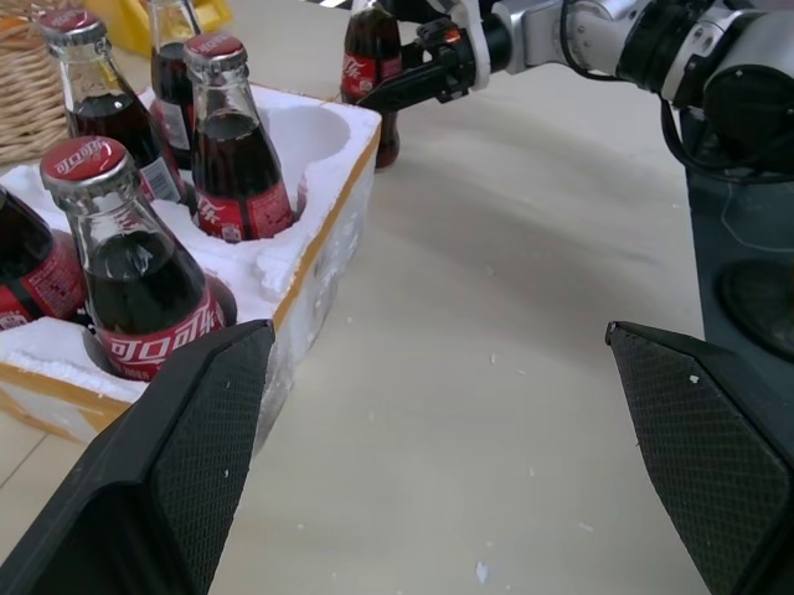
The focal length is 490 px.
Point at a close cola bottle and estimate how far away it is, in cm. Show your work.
Position in the image: (243, 201)
Edge pixels: (220, 33), (249, 239)
Span in pixels = √((249 - 220)² + (239 - 33)²) = 208 px
Physical span ≈ 10.1 cm
Depth = focal length · physical span / span in pixels = 490 · 10.1 / 208 = 23.8 cm
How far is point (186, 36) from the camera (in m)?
0.298
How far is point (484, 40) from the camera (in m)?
0.384
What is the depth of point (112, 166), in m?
0.162
